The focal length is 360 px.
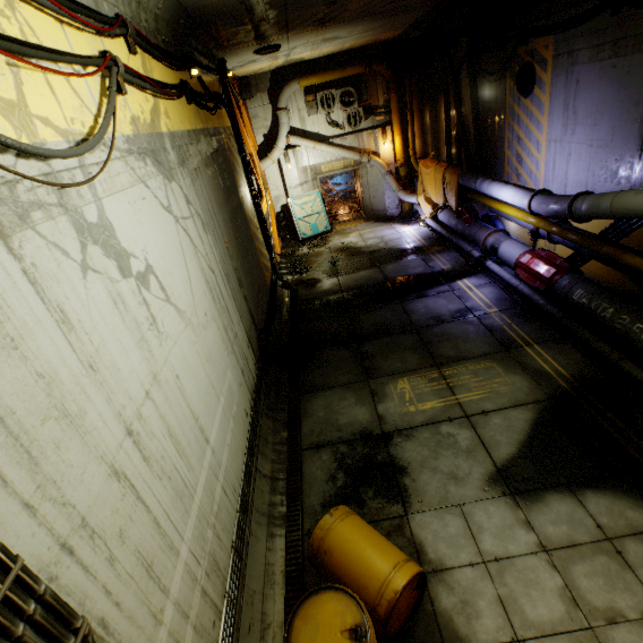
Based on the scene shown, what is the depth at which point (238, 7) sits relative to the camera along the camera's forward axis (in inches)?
253

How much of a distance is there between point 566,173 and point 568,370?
17.2 ft

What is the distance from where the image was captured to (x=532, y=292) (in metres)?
8.81

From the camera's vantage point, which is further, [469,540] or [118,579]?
[469,540]

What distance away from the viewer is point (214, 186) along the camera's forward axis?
699cm

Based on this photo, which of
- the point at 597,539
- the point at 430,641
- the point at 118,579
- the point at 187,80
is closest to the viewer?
the point at 118,579

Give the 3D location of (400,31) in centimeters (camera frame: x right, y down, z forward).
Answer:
(289, -1068, 1285)

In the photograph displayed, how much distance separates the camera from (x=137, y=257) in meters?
3.53

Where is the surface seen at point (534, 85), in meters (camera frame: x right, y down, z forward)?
(5.58, -6.19, 9.23)

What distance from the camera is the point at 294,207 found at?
54.6 feet

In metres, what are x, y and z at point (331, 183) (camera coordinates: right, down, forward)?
(0.74, -10.70, 27.57)

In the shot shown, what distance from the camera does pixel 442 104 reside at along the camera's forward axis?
15122 mm

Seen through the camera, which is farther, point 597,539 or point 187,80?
point 187,80

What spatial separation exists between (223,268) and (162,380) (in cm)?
328

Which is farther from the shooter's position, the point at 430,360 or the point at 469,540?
the point at 430,360

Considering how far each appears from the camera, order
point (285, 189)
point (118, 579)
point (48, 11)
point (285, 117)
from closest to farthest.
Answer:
point (118, 579)
point (48, 11)
point (285, 117)
point (285, 189)

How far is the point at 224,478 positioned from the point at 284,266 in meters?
10.8

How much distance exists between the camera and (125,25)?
4.14 metres

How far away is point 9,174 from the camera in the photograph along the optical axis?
2190 mm

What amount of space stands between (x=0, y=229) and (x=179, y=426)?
232 cm

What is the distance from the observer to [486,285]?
1016 centimetres

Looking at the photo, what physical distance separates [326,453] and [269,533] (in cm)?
156

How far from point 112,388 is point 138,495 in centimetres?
85
